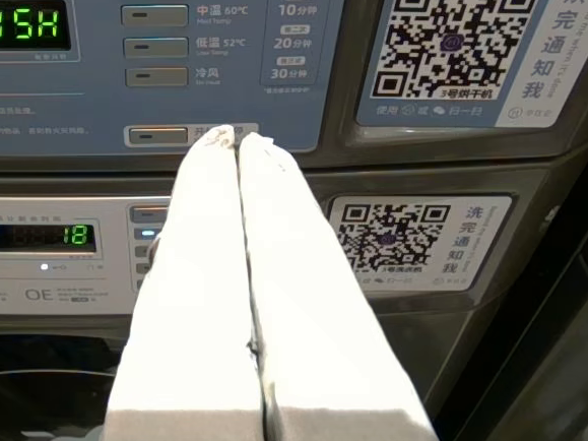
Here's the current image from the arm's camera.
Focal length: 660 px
| the spot at (141, 216) z-depth | 352 mm |
| camera depth of the spot at (10, 265) | 365 mm |
| the spot at (553, 191) depth from viewpoint | 407 mm |
